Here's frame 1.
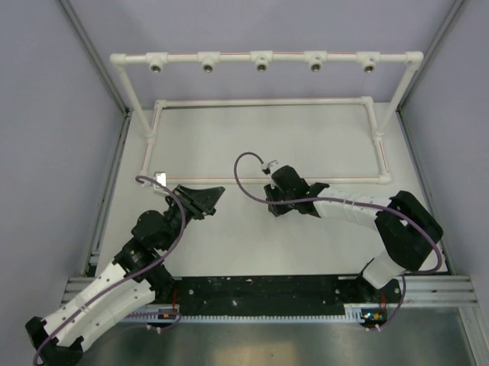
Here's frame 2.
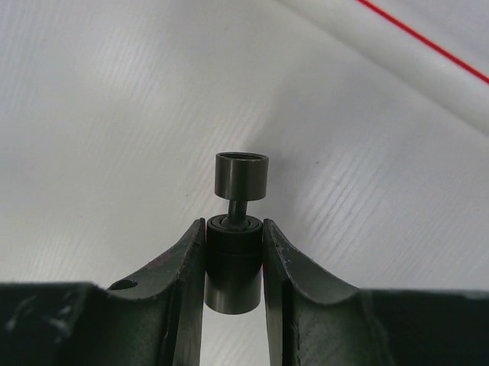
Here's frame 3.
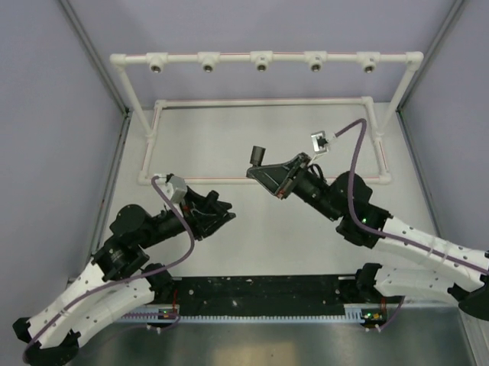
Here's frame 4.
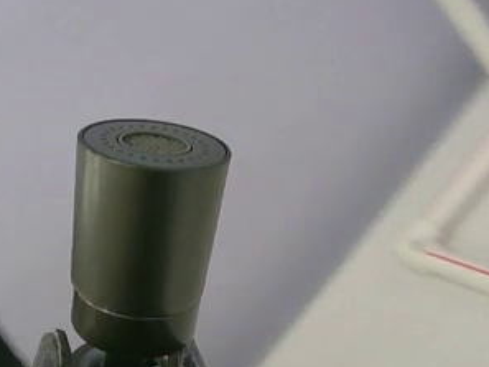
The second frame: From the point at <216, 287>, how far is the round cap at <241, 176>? 5.2 cm.
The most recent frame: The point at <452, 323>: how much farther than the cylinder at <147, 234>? 49.8 cm.
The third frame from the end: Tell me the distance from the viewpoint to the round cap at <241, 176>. 13.2 cm.
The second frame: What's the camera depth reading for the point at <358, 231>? 17.5 cm.
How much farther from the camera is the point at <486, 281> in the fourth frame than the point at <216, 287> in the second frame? 46.3 cm.
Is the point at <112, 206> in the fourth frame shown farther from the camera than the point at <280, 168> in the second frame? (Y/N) N.
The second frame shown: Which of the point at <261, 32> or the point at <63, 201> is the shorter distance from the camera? The point at <261, 32>.
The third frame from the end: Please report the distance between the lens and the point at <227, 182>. 13.3 cm.
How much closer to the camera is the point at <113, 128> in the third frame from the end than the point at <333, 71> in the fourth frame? 64.3 cm.
